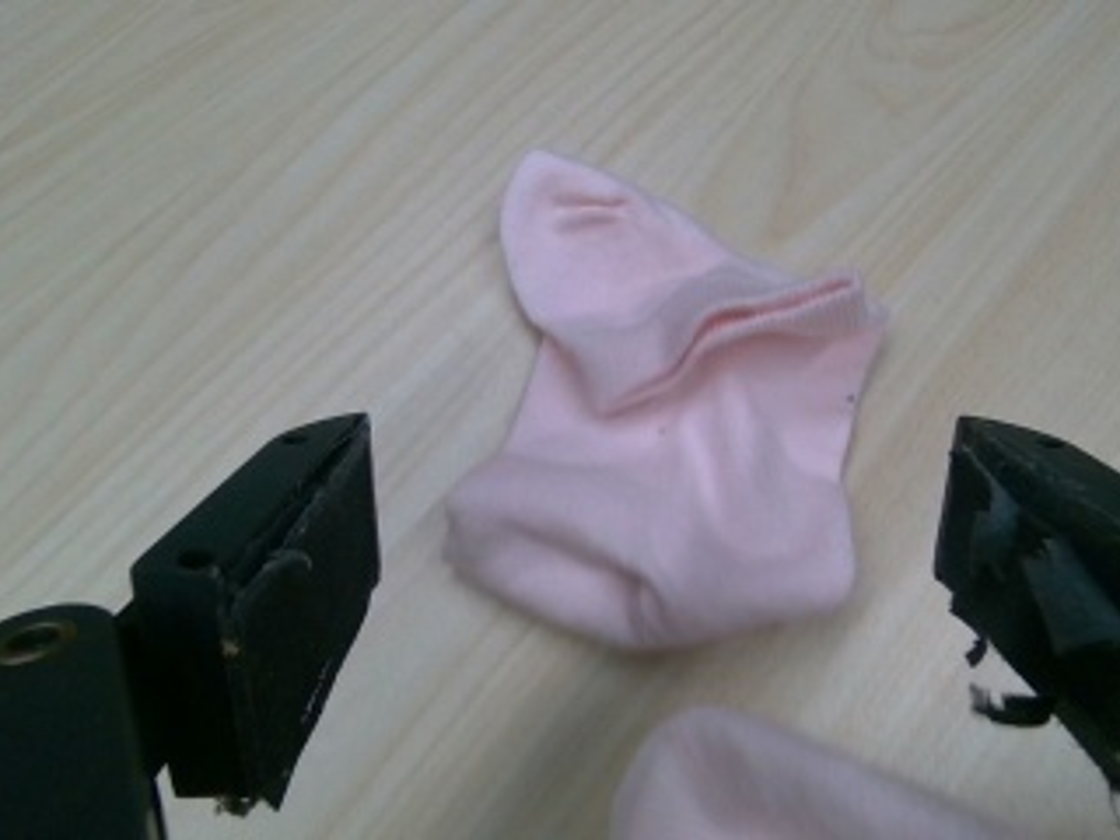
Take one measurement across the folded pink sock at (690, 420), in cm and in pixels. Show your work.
Actual size: about 7.7 cm
Opposite edges: (525, 390), (845, 448)
Size in the image = sqrt((845 - 525)^2 + (448 - 390)^2) = 325 px
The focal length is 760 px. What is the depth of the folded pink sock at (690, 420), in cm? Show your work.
Distance from the camera = focal length * actual size / size in the image = 760 * 7.7 / 325 = 18.0 cm
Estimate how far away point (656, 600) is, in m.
0.15
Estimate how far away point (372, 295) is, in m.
0.20
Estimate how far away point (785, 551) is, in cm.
15.6
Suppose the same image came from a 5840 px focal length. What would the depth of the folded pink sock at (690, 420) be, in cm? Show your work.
Distance from the camera = focal length * actual size / size in the image = 5840 * 7.7 / 325 = 138.4 cm
